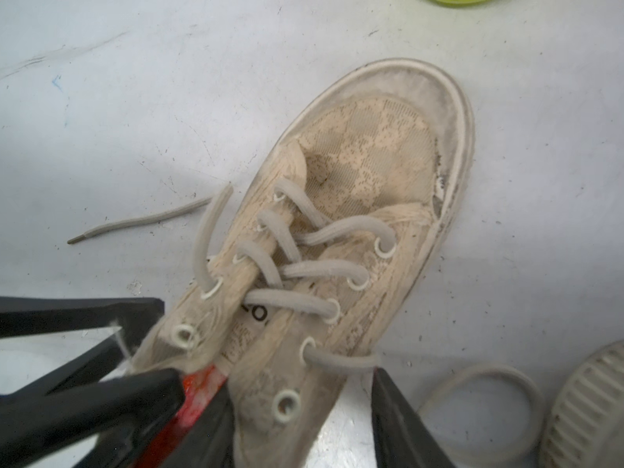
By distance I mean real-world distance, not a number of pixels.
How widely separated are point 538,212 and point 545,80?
0.243ft

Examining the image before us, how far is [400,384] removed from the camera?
0.137 m

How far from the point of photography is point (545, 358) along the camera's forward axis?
4.98 inches

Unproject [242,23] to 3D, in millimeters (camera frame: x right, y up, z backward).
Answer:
(-57, 160, -213)

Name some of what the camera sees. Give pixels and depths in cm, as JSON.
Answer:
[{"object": "red insole", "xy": [197, 391], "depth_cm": 9.4}]

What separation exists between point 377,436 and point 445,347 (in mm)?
69

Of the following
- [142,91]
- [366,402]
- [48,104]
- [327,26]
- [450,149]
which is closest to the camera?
[450,149]

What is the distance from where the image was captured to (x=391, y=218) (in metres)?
0.105

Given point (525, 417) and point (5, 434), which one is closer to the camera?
point (5, 434)

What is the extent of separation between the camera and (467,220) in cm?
14.5

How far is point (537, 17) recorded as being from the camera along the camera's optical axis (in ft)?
0.525

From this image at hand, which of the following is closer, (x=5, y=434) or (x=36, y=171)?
(x=5, y=434)

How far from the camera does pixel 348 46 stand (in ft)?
0.606

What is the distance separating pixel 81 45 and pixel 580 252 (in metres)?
0.426

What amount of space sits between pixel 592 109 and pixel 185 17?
0.988 ft

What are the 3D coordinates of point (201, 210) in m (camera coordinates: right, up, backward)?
(-0.078, 0.016, -0.184)

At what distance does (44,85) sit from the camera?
25.7 cm

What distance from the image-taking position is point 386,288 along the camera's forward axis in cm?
9.7
